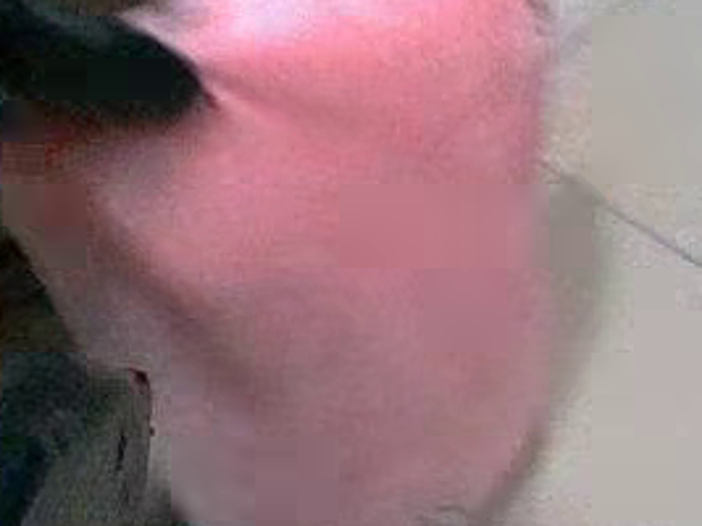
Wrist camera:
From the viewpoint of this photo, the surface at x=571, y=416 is 643 mm away.
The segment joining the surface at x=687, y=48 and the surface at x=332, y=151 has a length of 566 mm.
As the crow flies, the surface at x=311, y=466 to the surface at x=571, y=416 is 228 mm.
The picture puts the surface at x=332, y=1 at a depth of 372 mm.
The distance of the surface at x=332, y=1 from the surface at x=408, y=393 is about 185 mm.
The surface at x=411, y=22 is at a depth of 384 mm.
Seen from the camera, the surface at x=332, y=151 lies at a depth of 389 mm.
